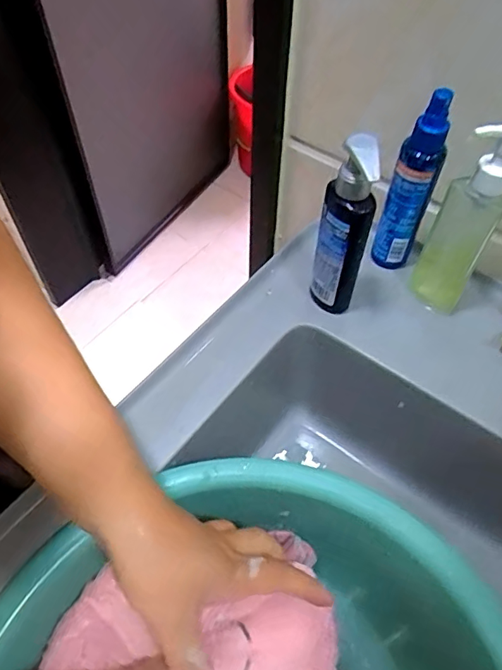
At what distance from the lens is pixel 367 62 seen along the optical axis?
1.378 feet

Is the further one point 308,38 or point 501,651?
point 308,38

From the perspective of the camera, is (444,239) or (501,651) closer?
(501,651)

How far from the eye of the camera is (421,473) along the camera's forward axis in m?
0.485

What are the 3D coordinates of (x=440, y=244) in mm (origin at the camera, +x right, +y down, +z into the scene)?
(161, -76, 422)

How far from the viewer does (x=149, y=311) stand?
1676 millimetres

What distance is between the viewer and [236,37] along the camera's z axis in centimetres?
170.7

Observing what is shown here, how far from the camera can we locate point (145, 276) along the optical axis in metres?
1.696

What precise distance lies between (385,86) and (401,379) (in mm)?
256

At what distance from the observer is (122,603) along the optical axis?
1.097 feet

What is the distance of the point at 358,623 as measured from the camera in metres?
0.394

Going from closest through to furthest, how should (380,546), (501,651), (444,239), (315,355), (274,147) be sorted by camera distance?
(501,651)
(380,546)
(444,239)
(315,355)
(274,147)

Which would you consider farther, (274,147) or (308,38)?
(274,147)

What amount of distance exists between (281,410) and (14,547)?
0.277 meters

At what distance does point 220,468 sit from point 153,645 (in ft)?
0.395

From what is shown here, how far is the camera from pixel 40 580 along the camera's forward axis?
332 millimetres

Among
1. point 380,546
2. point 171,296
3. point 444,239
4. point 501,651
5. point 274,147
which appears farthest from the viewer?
point 171,296

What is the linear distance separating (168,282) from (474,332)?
1311 millimetres

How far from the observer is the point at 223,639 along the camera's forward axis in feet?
1.032

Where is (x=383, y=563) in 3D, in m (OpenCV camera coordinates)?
(0.097, 0.167, 0.364)

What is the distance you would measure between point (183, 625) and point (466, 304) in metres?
0.369

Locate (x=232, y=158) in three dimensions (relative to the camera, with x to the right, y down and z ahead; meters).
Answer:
(-0.072, -0.682, 1.924)

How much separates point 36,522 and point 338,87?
48.8 cm
